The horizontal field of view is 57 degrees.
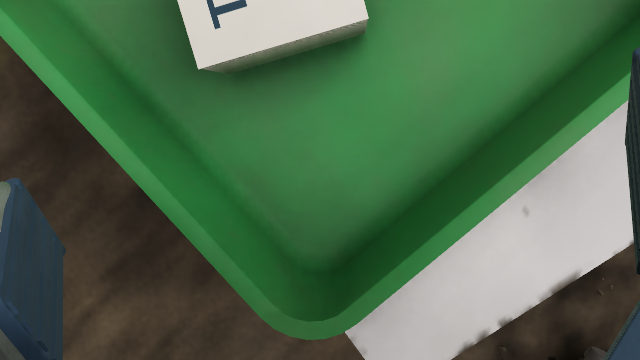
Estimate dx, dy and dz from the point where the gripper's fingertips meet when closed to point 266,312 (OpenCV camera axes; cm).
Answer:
(-1.9, 5.3, 8.7)

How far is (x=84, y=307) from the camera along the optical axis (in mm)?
480

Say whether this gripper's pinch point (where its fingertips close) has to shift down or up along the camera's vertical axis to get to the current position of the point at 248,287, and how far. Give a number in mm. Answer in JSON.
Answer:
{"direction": "down", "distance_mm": 44}

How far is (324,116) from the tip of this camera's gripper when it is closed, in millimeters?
121

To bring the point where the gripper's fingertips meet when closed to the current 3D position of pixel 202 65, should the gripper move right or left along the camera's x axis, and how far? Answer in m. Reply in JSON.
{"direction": "left", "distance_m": 0.040}

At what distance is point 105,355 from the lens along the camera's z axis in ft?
1.596

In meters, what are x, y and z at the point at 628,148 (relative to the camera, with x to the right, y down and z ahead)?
(0.061, -0.006, 0.116)

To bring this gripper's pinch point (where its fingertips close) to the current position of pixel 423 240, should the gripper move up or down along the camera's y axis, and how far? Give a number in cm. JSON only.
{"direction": "down", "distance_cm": 2.6}

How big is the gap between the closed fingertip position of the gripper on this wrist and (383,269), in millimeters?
99

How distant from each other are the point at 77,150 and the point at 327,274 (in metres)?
0.302

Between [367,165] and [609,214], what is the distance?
10.4 cm

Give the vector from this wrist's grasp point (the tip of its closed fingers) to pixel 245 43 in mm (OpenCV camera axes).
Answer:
(-25, -42, 71)

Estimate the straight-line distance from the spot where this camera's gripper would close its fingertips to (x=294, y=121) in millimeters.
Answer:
122

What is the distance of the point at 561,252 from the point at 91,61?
20.9cm

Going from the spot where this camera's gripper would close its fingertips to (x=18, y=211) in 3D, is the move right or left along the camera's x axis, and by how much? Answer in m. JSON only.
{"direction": "left", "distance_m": 0.061}

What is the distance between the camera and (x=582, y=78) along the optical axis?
0.219 metres

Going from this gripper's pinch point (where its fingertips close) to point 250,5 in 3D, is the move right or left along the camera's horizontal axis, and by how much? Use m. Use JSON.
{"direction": "left", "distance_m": 0.023}

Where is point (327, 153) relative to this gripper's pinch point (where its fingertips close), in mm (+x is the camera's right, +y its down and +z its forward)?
(4, -7, 121)

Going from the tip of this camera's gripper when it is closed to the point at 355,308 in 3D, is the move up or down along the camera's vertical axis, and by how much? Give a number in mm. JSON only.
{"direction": "down", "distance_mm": 51}

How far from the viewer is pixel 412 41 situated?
0.240 metres
